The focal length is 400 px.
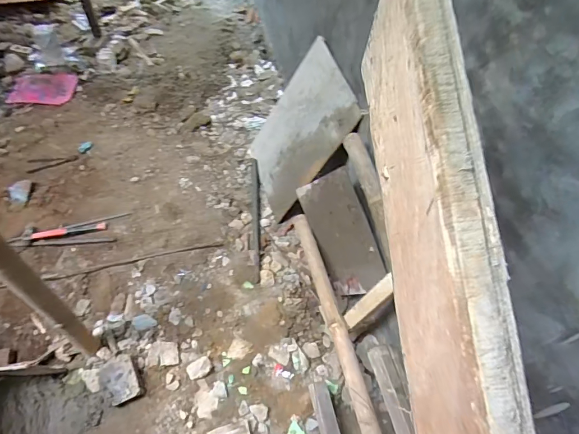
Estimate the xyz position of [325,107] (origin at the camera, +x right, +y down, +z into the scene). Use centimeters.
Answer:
(14.0, -43.0, 156.9)

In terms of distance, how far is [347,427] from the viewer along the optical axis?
137.0 cm

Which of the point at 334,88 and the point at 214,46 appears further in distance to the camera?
the point at 214,46

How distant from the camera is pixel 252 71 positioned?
2556 millimetres

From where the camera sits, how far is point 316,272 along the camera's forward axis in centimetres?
147.8

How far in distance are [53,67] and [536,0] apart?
2.542 metres

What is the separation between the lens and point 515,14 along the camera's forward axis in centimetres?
71.5

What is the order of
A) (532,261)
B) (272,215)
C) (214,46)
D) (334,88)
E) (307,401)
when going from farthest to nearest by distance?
(214,46), (272,215), (334,88), (307,401), (532,261)

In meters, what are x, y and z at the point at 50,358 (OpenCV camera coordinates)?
(-0.880, 0.522, 1.477)

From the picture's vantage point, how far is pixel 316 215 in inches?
62.73

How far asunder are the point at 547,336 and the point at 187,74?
2.309 m

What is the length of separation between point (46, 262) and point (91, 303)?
0.851 feet

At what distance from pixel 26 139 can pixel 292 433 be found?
1876 millimetres

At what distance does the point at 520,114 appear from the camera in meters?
0.738

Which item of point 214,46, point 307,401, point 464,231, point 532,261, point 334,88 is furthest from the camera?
point 214,46

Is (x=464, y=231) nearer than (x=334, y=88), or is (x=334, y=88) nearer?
(x=464, y=231)

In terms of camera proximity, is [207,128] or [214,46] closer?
[207,128]

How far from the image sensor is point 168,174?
6.316 ft

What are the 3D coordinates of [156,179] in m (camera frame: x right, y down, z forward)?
(-0.627, -0.179, 1.892)

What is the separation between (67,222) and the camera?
1.697 m

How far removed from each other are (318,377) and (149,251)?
0.844 metres

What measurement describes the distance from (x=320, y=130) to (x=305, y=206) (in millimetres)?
308

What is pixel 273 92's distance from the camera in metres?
2.431
